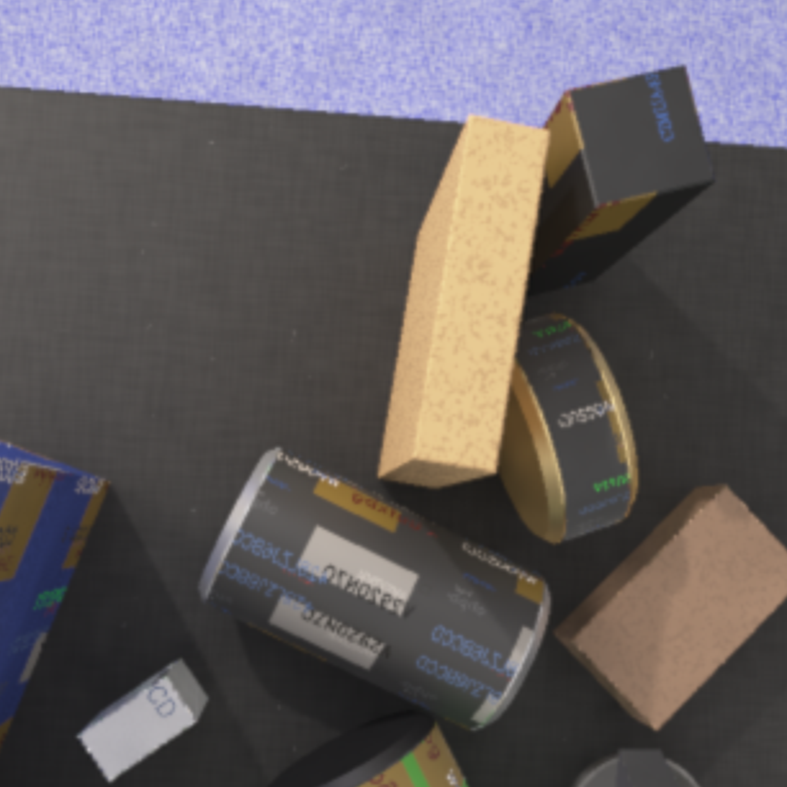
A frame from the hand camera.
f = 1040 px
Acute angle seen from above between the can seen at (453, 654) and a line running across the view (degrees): 26 degrees
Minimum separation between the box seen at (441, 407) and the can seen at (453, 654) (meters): 0.008 m
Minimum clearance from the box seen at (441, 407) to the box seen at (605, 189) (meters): 0.007 m
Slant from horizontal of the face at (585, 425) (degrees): 4 degrees
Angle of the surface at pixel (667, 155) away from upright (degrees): 90 degrees
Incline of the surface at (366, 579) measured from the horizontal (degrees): 4 degrees
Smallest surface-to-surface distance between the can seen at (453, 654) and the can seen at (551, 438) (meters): 0.013 m
